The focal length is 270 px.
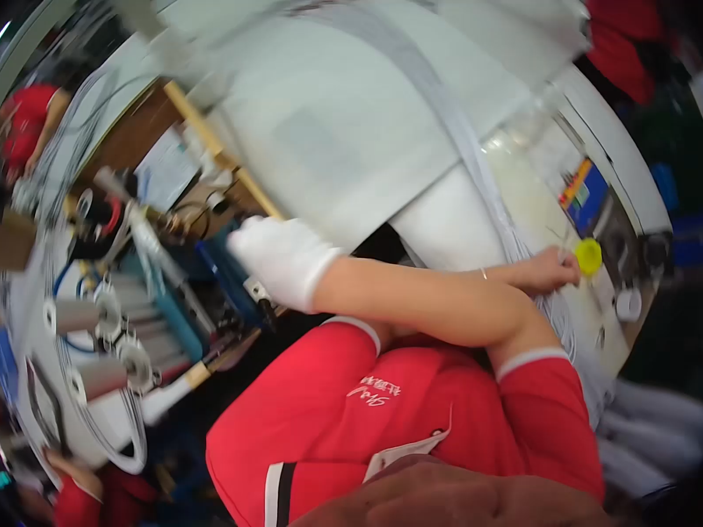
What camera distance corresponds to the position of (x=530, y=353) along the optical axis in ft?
0.707

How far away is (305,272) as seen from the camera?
246mm

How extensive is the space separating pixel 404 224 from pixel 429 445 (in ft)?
1.042

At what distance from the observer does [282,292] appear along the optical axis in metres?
0.250

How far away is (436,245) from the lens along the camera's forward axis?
1.348 ft

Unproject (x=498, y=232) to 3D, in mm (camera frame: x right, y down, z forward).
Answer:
(241, -49, 396)

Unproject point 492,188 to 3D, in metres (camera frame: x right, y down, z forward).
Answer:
(0.234, -0.122, 0.392)

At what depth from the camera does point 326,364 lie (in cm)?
26.7

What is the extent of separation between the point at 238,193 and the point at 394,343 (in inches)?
12.83

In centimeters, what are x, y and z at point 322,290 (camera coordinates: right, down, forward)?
(-2.6, 2.5, 24.8)

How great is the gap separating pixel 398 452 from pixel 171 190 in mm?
482

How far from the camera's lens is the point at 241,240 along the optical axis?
257 mm

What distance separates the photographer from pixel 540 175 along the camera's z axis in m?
0.409

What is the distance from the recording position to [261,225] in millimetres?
269

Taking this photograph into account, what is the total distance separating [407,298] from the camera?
0.252 meters
